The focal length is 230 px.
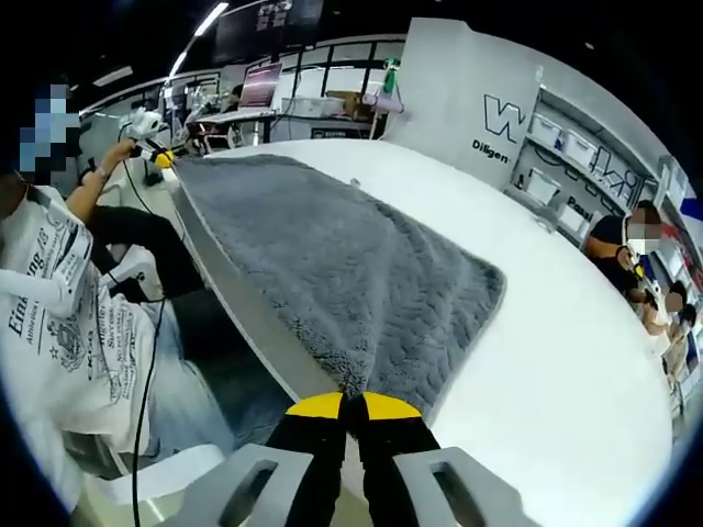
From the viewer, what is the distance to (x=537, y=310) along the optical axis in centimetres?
28.2

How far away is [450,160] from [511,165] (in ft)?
2.44

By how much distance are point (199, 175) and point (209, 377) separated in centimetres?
39.4

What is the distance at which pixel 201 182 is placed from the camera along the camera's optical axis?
334 millimetres

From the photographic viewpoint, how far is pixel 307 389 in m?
0.16

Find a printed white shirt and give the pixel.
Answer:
(55, 329)

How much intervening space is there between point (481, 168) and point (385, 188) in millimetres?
2416

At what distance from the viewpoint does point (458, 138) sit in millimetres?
2109

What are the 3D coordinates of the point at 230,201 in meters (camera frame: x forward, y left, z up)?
(0.299, 0.185, 0.122)

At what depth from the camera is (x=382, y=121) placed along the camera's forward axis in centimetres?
236.0

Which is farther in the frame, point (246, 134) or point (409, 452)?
point (246, 134)

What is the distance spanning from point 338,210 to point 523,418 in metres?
0.36

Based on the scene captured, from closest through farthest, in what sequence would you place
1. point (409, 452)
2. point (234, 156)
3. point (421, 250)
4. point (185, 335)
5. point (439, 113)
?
point (409, 452), point (421, 250), point (185, 335), point (234, 156), point (439, 113)

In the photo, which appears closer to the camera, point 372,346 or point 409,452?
point 409,452

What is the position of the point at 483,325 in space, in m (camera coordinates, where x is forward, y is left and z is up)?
(0.232, -0.150, -0.049)

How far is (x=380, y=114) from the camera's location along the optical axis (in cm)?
215.5

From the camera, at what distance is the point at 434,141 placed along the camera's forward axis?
2266 millimetres

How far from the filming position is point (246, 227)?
25.7 centimetres
